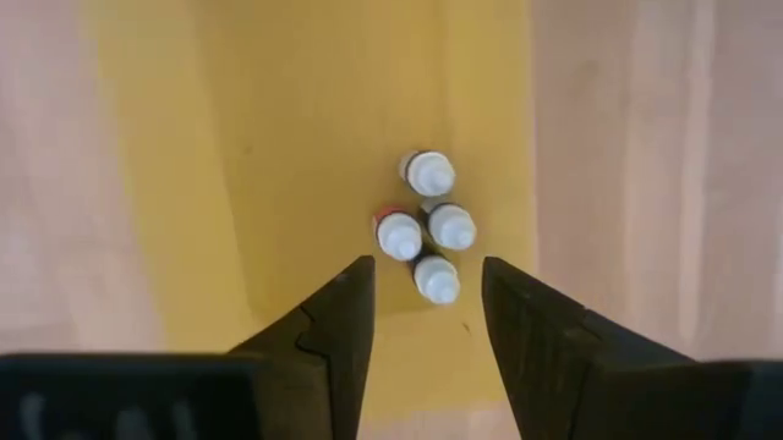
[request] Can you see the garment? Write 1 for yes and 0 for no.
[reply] 0
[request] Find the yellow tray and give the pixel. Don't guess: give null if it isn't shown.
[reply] (294, 147)
